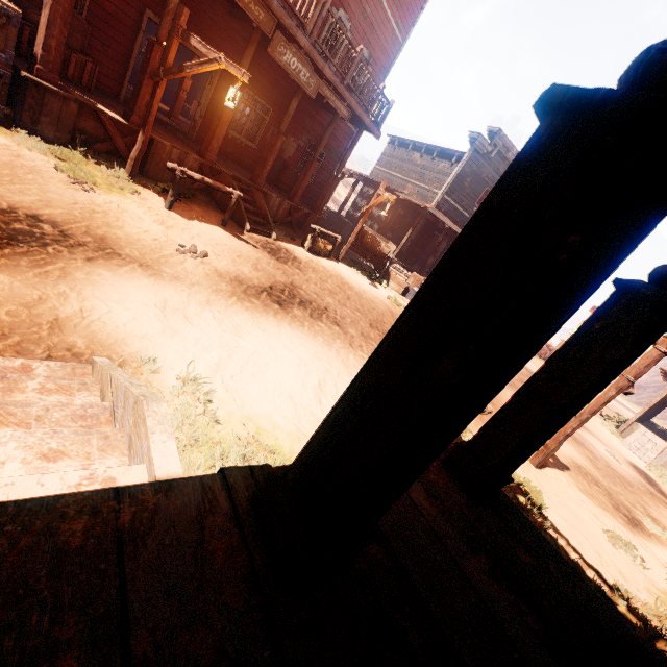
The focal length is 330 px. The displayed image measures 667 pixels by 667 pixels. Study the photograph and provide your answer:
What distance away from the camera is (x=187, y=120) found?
18.2 m

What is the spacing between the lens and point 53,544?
918 mm

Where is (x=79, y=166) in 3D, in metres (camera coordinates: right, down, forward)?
(-4.51, -2.97, 5.93)

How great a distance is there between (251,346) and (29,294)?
2.19m

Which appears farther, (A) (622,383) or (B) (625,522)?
(B) (625,522)

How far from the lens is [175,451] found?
4.75 ft

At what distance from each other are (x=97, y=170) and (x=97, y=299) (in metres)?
4.95

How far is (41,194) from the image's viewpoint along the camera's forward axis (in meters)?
4.66

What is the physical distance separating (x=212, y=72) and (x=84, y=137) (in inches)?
229

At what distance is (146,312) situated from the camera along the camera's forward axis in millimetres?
3730

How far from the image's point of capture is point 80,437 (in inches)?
60.8

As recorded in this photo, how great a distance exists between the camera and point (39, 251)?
3588 millimetres

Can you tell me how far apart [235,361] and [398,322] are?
319 centimetres

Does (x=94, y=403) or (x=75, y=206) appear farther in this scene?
(x=75, y=206)

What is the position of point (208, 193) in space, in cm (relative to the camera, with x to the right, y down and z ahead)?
(-373, -420, 998)

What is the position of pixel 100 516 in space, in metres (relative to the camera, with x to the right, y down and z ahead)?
(-0.72, 0.57, 1.03)

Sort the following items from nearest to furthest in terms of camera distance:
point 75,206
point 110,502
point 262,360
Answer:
1. point 110,502
2. point 262,360
3. point 75,206

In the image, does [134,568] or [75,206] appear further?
[75,206]

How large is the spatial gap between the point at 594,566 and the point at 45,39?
11906 millimetres

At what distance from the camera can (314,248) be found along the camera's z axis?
1167 centimetres

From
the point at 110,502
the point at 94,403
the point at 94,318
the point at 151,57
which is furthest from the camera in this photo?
the point at 151,57

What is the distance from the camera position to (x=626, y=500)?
792 centimetres

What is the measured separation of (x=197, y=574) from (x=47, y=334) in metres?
2.70
